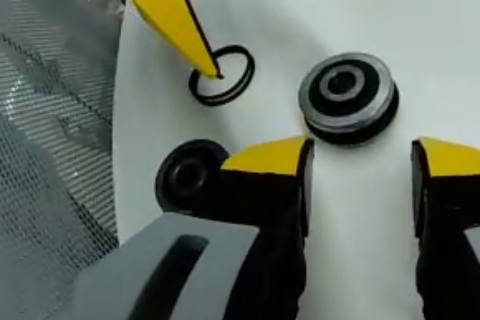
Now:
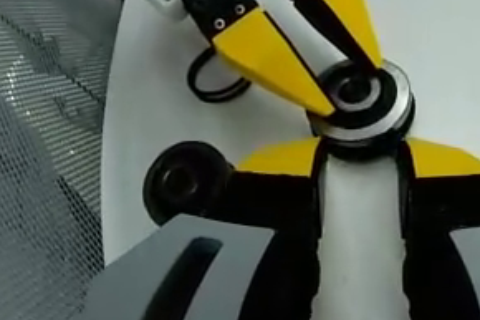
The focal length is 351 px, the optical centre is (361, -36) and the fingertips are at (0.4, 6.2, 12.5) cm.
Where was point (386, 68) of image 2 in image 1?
[369, 61]
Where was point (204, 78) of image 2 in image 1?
[204, 84]
